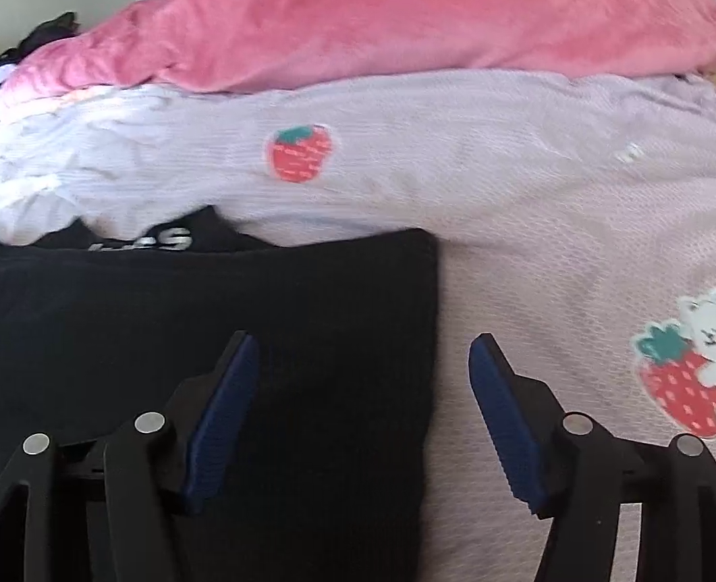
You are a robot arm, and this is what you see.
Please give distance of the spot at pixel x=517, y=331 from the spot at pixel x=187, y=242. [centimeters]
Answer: 21.3
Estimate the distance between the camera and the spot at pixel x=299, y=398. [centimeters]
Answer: 17.3
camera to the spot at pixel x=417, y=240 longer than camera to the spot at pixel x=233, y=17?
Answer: No.
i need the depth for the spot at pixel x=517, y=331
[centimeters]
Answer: 19.6
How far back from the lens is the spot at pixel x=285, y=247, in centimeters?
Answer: 25.4
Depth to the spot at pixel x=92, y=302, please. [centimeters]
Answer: 22.8
